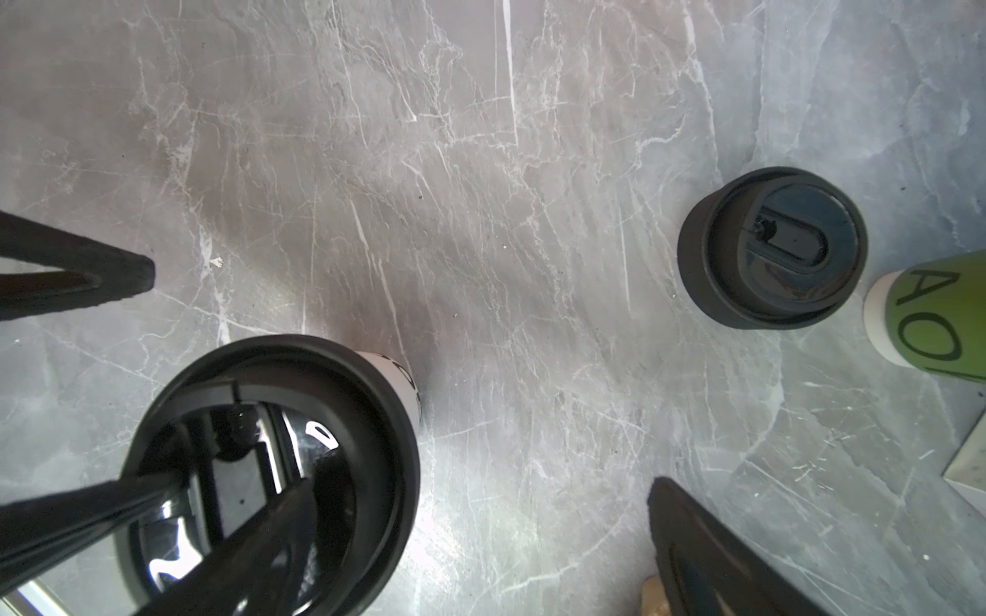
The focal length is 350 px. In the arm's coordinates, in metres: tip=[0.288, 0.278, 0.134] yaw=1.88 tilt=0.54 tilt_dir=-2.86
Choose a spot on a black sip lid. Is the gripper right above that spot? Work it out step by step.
Black sip lid: pixel (772, 240)
Going straight down, the gripper lands at: (473, 399)
Error right in the image ≈ 0.162 m
Error up in the image ≈ 0.087 m
Image right, in the arm's axes = (cos(yaw), sin(yaw)) = (cos(1.88), sin(1.88)) = (-0.304, 0.953)
Image up, in the arm's axes = (-sin(yaw), cos(yaw)) = (-0.953, -0.304)
Move = error right × image right + error up × image up = 0.162 × (-0.304, 0.953) + 0.087 × (-0.953, -0.304) = (-0.132, 0.128) m
Goal = tip + move = (0.288, 0.278) + (-0.132, 0.128) = (0.156, 0.406) m
Distance to move = √((-0.132)² + 0.128²) = 0.184 m
Lined up (within 0.02 m)? 0.184 ≥ 0.02, so no
